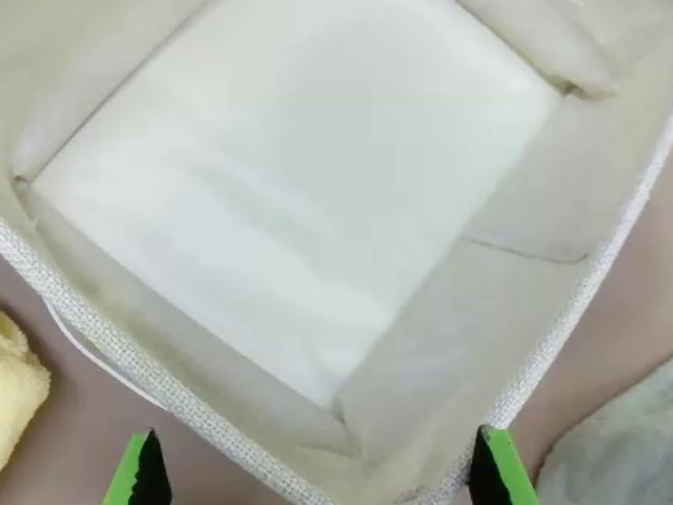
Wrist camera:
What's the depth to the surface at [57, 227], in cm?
~24.7 cm

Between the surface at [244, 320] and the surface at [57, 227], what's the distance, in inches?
~4.0 in

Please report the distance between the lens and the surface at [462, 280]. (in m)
~0.253 m

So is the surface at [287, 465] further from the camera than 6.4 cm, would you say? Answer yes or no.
Yes

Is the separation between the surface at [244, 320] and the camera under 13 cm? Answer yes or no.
No

